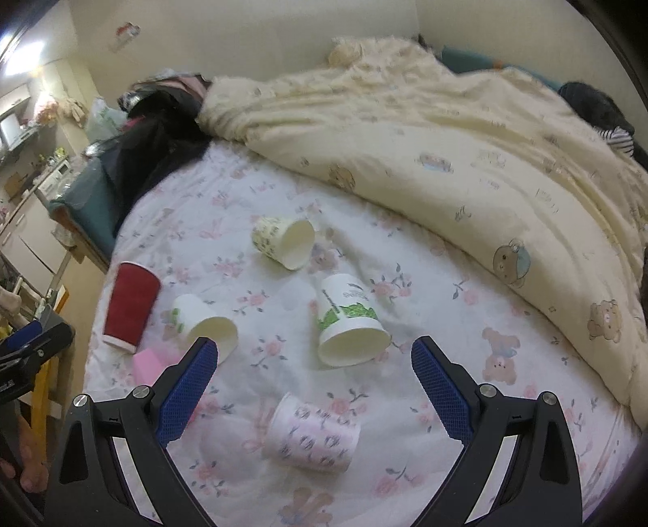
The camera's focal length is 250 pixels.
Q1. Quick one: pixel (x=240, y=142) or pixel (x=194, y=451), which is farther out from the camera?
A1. Pixel (x=240, y=142).

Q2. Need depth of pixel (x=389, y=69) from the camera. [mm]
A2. 708 mm.

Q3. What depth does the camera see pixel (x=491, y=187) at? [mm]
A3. 258 mm.

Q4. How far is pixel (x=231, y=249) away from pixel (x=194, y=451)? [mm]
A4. 307 mm.

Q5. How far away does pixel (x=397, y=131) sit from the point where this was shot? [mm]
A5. 383 mm.

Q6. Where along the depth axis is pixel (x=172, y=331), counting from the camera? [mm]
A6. 311 mm.

